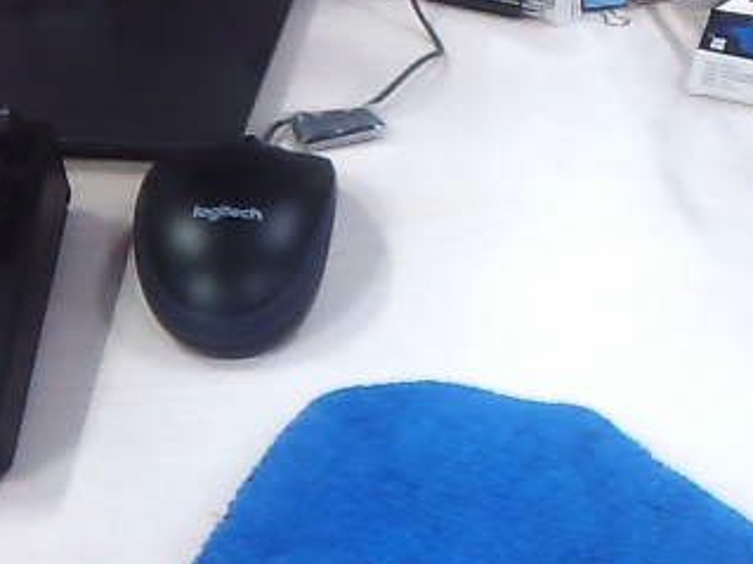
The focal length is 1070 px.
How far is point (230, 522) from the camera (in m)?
0.243
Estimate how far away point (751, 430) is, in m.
0.319
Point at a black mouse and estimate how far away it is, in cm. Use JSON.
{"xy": [232, 223], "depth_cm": 32.3}
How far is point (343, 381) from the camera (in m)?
0.321
